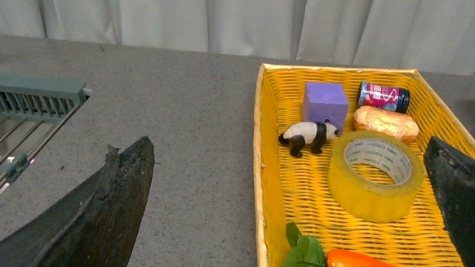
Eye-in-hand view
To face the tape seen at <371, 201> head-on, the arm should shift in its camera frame down.
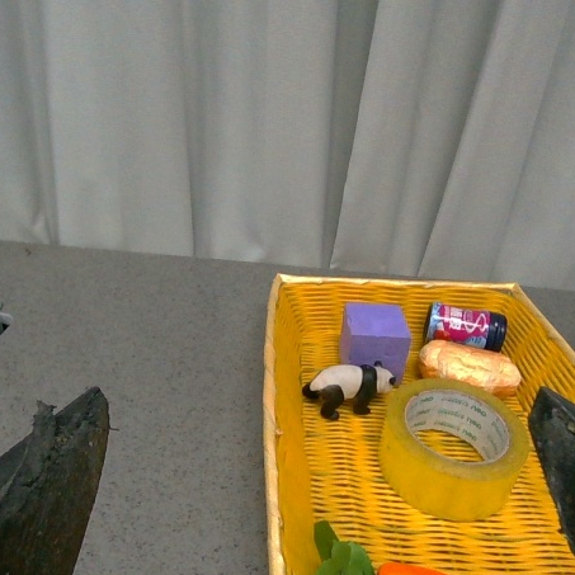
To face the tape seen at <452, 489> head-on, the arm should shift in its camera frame down.
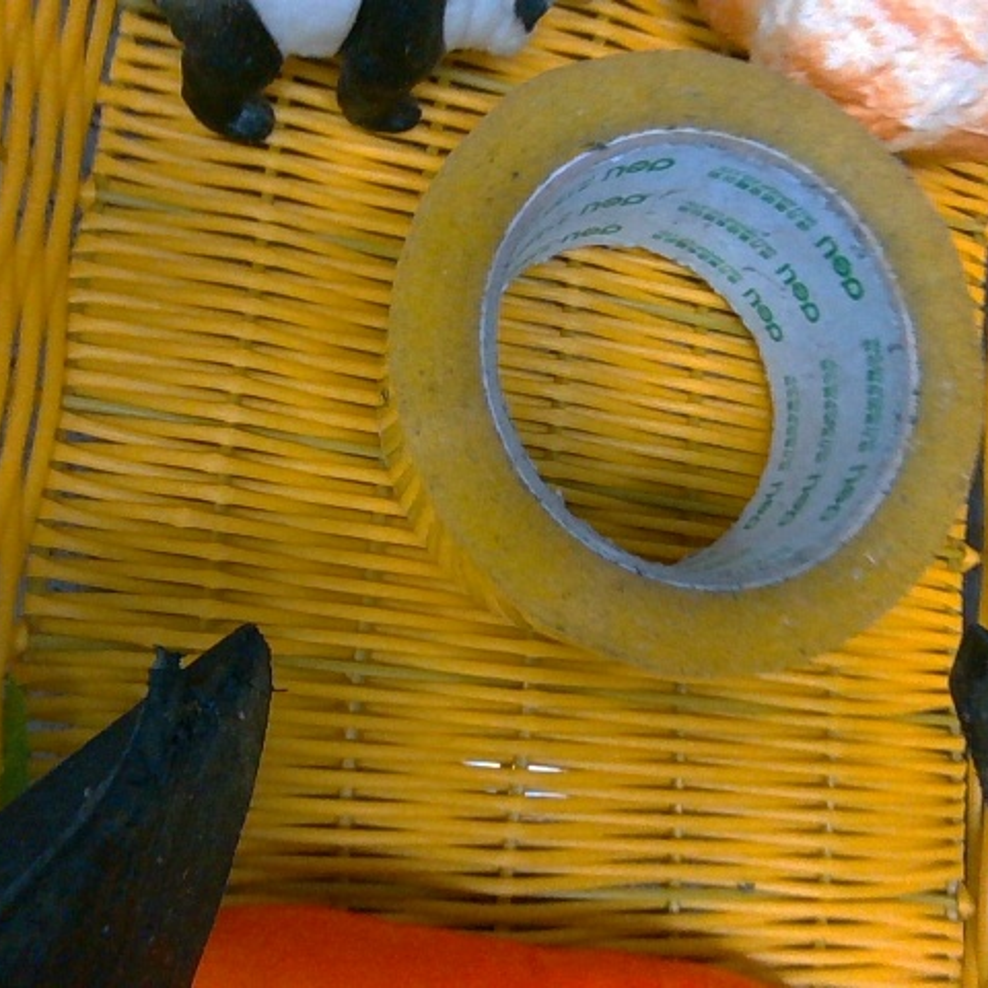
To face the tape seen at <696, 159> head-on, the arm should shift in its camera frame up.
